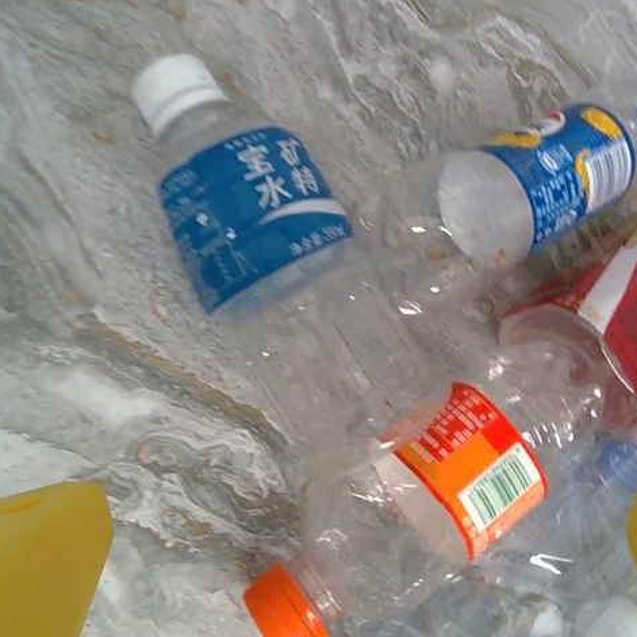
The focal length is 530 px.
> Starting at the orange-labelled bottle at pixel (463, 467) in the picture, which horizontal direction leads toward the blue-labelled bottle at pixel (253, 211), left or right?
Left
> If the orange-labelled bottle at pixel (463, 467) and the blue-labelled bottle at pixel (253, 211) were packed into a tray keeping their left-to-right order from the photo, which end would the orange-labelled bottle at pixel (463, 467) go in, left or right?
Right
